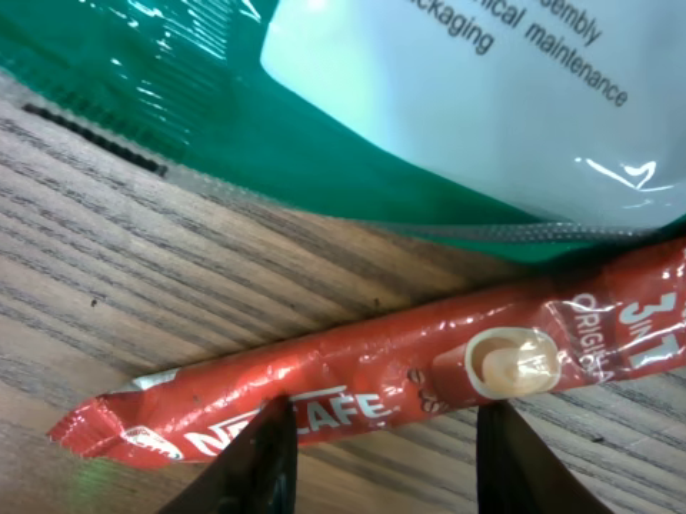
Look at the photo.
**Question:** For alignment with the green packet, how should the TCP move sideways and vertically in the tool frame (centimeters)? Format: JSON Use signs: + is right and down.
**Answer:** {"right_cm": 1.8, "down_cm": -6.1}

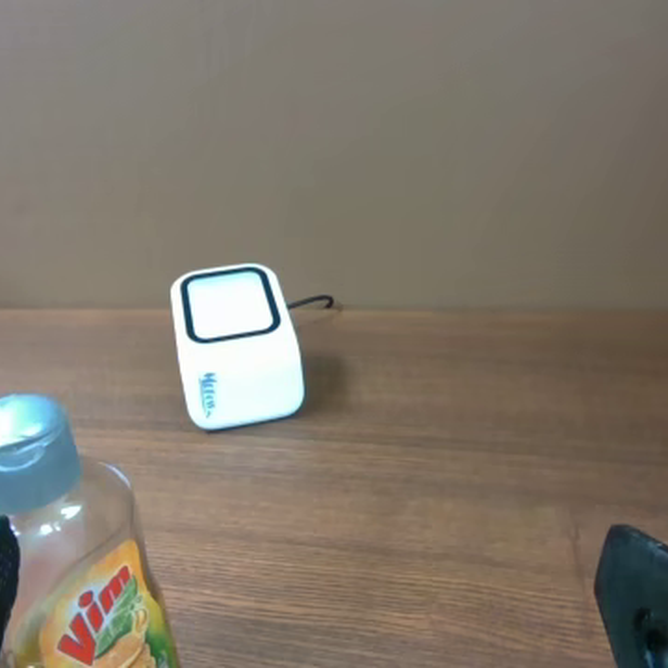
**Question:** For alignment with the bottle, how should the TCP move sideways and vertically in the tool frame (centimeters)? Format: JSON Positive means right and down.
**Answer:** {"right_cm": -7.0, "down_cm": 9.1}

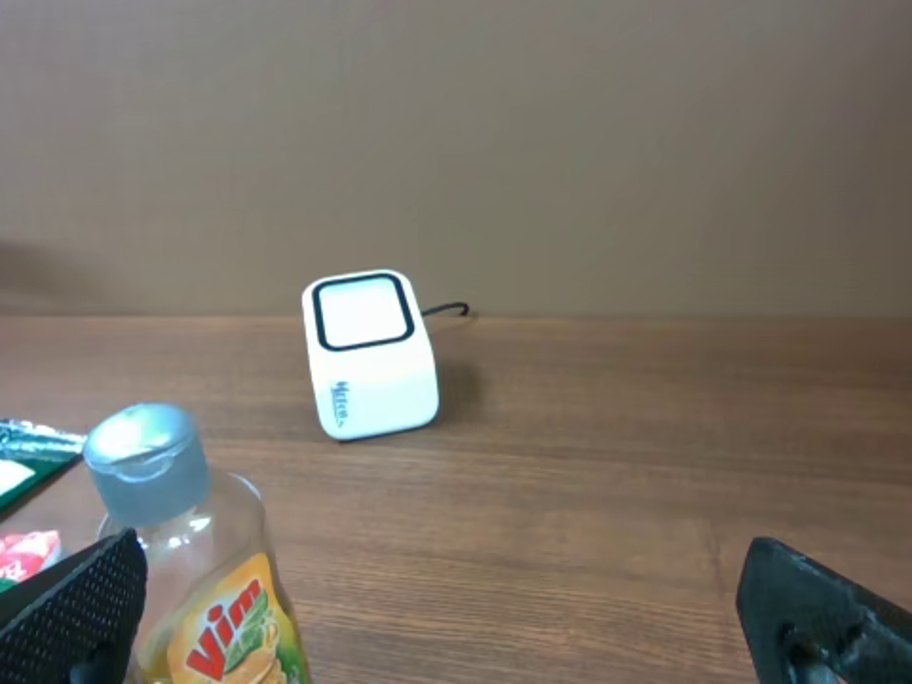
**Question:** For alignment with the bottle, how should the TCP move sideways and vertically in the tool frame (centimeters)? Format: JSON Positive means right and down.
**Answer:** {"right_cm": -7.0, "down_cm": 9.2}

